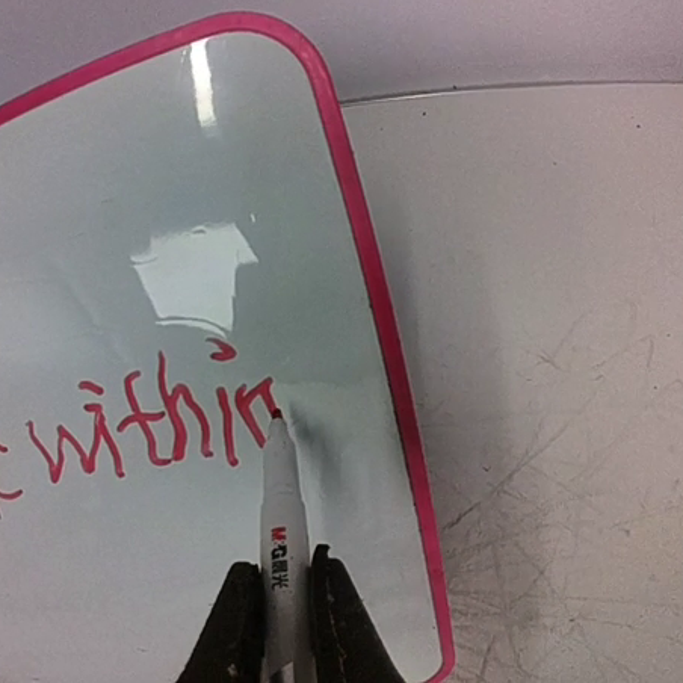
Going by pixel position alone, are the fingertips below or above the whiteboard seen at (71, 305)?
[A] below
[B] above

A

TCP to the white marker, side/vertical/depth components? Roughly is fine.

0.00 meters left / 0.01 meters up / 0.00 meters back.

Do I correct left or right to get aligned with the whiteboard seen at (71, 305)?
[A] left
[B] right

A

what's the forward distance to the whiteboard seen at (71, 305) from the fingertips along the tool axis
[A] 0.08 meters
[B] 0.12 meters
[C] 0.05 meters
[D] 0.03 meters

A

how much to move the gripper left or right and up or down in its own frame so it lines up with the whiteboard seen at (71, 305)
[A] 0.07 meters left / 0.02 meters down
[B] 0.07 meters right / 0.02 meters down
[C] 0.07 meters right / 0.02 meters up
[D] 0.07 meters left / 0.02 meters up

D

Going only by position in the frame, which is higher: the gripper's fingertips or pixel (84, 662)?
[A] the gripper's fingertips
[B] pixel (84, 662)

A

